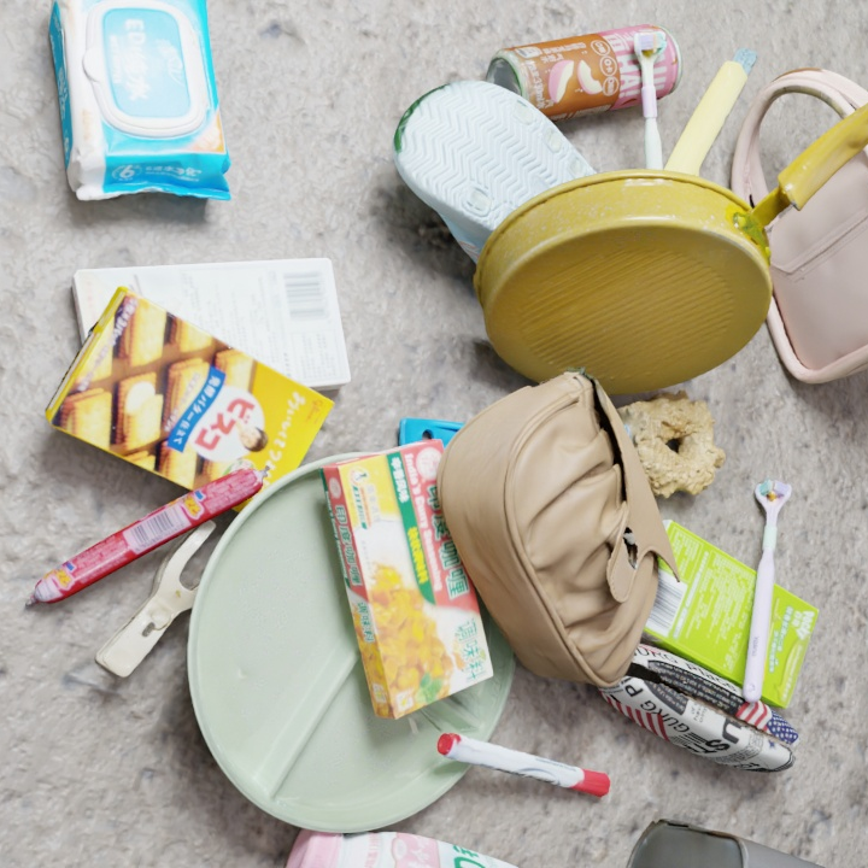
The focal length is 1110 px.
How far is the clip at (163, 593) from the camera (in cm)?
65.9
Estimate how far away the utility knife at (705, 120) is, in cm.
90.7
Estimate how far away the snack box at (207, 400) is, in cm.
65.3
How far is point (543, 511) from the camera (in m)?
0.670
